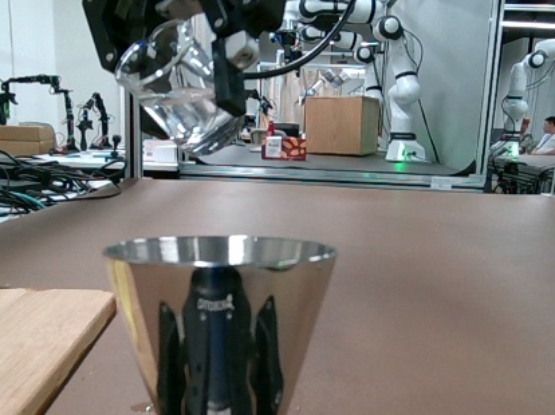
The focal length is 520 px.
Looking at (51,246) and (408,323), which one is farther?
(51,246)

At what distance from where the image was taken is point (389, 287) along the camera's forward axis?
54.5cm

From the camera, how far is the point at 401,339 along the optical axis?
41.0 centimetres

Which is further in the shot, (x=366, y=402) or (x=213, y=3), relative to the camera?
(x=213, y=3)

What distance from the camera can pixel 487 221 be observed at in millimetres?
990

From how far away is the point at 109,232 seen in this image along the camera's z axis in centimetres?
76.0

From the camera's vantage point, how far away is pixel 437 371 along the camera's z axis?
0.356 m

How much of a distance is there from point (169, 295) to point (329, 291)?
0.439 metres

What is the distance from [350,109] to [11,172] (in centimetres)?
202.3

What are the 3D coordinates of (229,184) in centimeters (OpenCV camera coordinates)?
(-13.2, -6.4, 144.2)

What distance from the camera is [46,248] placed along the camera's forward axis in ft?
2.121

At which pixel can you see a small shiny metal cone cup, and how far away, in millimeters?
(219,301), 98 millimeters

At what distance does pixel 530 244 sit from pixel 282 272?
789 millimetres

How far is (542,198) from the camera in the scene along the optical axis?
1354 millimetres

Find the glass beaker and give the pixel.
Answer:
[185,80]

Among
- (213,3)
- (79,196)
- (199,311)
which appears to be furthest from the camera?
(79,196)

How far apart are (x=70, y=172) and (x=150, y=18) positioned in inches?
38.52

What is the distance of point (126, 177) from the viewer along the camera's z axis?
4.788 feet

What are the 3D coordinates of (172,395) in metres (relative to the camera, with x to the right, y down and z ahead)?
(-0.021, 0.038, 0.103)
